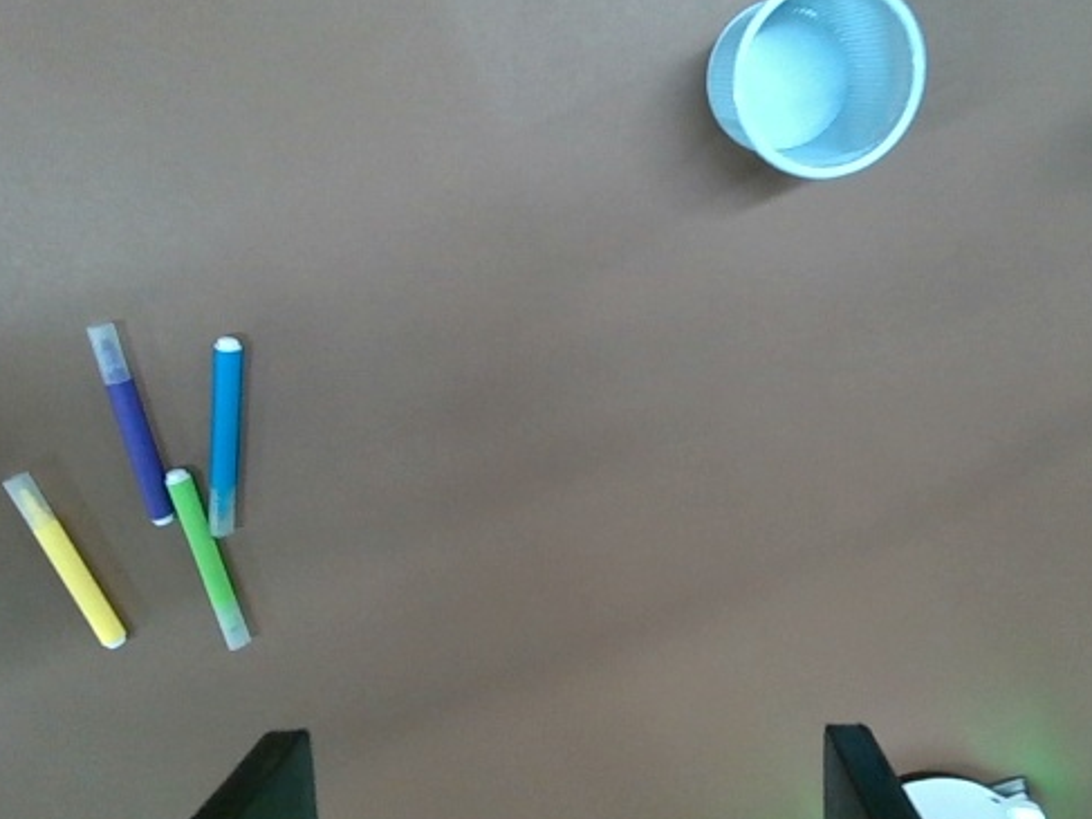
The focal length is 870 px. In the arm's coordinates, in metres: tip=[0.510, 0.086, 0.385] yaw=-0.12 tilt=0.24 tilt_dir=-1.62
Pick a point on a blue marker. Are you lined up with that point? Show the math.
Blue marker: pixel (225, 353)
Where the gripper would land: (590, 299)
Error right in the image ≈ -0.220 m
Error up in the image ≈ -0.025 m
Image right, in the arm's axes = (cos(yaw), sin(yaw)) = (cos(-0.12), sin(-0.12)) = (0.993, -0.120)
Image up, in the arm's axes = (-sin(yaw), cos(yaw)) = (0.120, 0.993)
Move = error right × image right + error up × image up = -0.220 × (0.993, -0.120) + (-0.025) × (0.120, 0.993) = (-0.221, 0.002) m
New position = tip + move = (0.510, 0.086) + (-0.221, 0.002) = (0.289, 0.088) m
Distance to move = √((-0.221)² + 0.002²) = 0.221 m
Lined up (within 0.02 m)? 0.221 ≥ 0.02, so no
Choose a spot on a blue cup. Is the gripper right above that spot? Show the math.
Blue cup: pixel (817, 68)
Where the gripper would land: (590, 299)
Error right in the image ≈ 0.130 m
Error up in the image ≈ 0.131 m
Image right, in the arm's axes = (cos(yaw), sin(yaw)) = (cos(-0.12), sin(-0.12)) = (0.993, -0.120)
Image up, in the arm's axes = (-sin(yaw), cos(yaw)) = (0.120, 0.993)
Move = error right × image right + error up × image up = 0.130 × (0.993, -0.120) + 0.131 × (0.120, 0.993) = (0.145, 0.114) m
New position = tip + move = (0.510, 0.086) + (0.145, 0.114) = (0.655, 0.200) m
Distance to move = √(0.145² + 0.114²) = 0.184 m
Lined up (within 0.02 m)? 0.184 ≥ 0.02, so no
